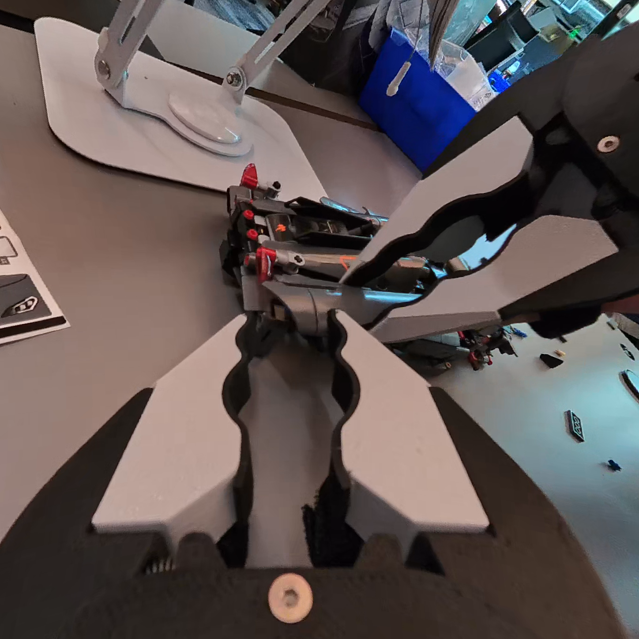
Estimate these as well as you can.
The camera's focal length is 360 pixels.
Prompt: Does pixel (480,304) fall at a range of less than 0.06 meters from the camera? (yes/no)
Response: no

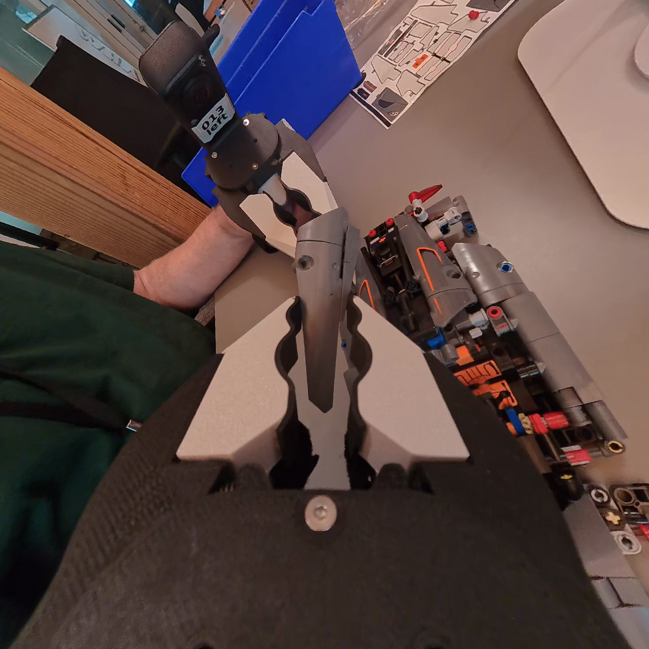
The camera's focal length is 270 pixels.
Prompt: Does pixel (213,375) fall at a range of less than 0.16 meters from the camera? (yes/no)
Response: yes

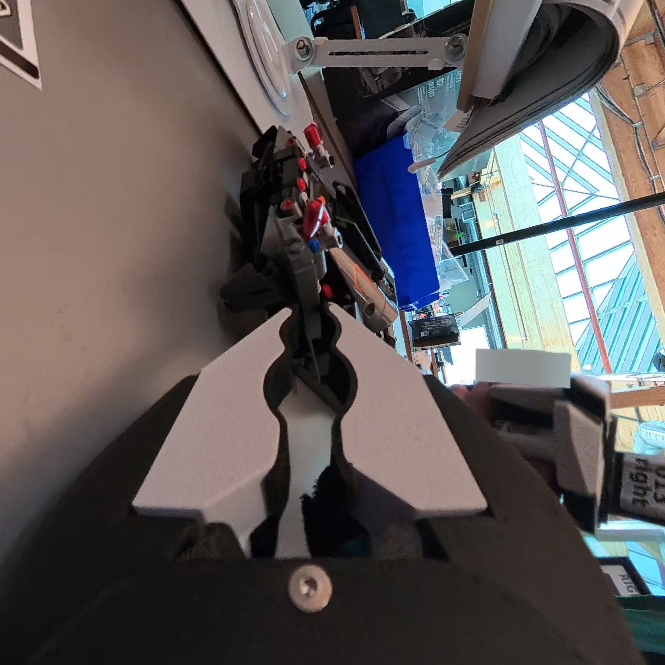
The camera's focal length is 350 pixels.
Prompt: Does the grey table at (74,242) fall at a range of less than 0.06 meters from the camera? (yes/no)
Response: no

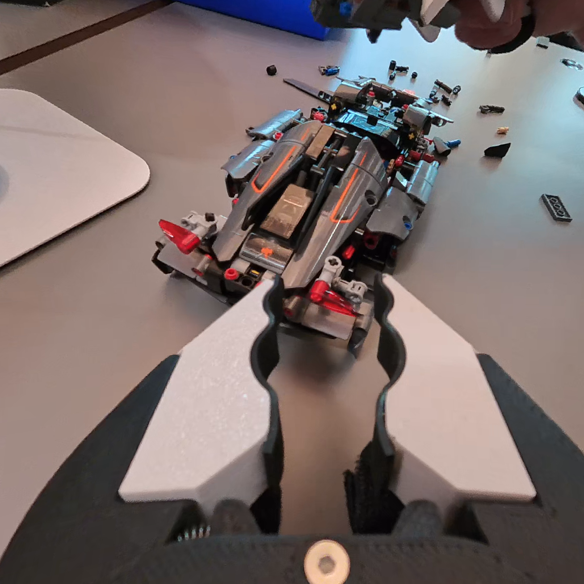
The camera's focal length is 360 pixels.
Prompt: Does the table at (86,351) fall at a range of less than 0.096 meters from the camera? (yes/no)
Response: no

